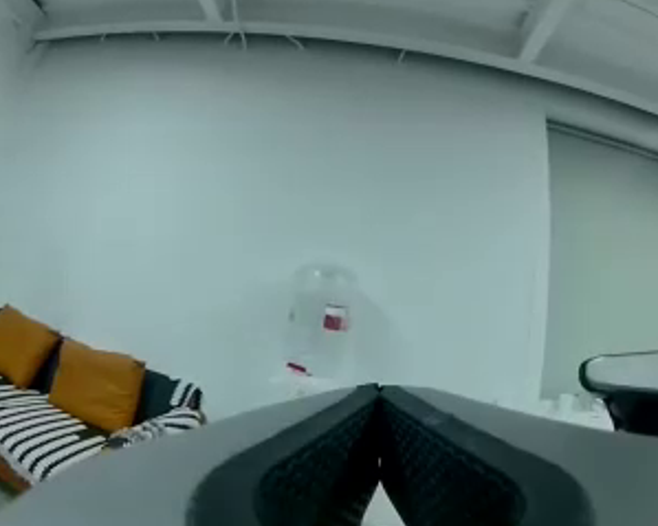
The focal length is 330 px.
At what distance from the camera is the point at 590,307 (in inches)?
66.09

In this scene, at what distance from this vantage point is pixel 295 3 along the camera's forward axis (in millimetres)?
1793

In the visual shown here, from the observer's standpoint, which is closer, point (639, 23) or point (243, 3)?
point (639, 23)

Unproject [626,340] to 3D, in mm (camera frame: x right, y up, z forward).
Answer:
(1872, -548, 1620)

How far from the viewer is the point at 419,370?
5.091 feet

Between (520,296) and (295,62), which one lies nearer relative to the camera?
(520,296)

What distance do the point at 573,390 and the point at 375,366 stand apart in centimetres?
123.4

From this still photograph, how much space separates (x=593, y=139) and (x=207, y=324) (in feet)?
9.22

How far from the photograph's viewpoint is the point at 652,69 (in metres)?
1.38

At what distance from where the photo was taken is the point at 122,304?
1755mm

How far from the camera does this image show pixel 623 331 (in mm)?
1631

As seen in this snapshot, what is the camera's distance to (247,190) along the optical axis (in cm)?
181.0

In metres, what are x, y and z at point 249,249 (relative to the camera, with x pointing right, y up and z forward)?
(-0.416, 0.066, 1.746)

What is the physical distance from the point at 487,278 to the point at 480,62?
134.1 centimetres

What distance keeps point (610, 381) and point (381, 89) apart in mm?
2038

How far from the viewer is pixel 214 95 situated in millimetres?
1957

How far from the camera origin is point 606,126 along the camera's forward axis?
1.73m

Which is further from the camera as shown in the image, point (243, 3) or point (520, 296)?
point (243, 3)

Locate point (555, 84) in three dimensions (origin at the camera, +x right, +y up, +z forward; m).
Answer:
(1.547, 1.232, 1.773)

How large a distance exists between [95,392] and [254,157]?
4.786 ft

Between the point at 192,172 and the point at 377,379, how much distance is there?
1523 millimetres
